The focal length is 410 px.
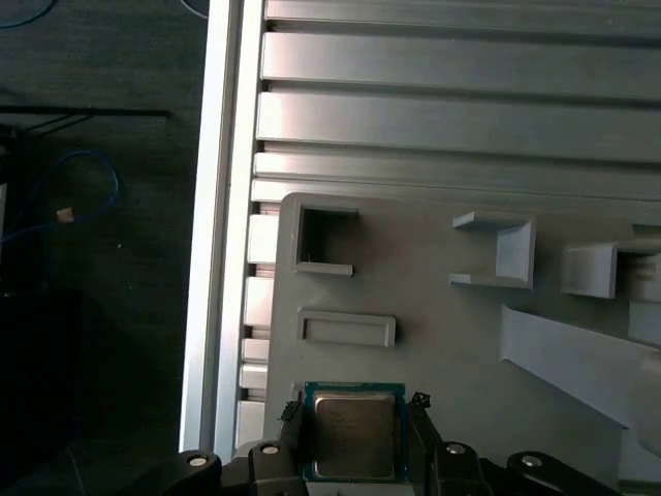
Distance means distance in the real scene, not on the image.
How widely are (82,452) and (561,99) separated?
54.42 inches

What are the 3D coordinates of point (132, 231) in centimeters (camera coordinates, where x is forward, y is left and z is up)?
(114.1, 55.0, 6.1)

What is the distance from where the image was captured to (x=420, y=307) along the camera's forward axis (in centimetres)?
25.3

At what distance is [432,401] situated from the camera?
252 mm

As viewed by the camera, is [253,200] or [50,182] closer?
[253,200]

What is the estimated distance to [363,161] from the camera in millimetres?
264

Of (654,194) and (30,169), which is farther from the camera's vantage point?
(30,169)

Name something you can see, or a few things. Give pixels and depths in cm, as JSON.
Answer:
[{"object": "cpu", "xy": [353, 435], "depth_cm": 14.9}]

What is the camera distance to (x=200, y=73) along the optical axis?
1.143 meters

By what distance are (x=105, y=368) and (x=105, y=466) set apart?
276mm

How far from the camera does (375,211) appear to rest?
25.6 centimetres

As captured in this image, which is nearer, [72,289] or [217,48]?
[217,48]

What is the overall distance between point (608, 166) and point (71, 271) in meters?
1.274

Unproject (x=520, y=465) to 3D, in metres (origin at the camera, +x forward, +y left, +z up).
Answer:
(0.106, -0.050, -0.056)

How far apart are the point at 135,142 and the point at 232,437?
110.0cm

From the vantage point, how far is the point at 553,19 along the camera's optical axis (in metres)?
0.259

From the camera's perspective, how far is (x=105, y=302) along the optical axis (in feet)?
3.735

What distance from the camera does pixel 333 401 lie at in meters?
0.149
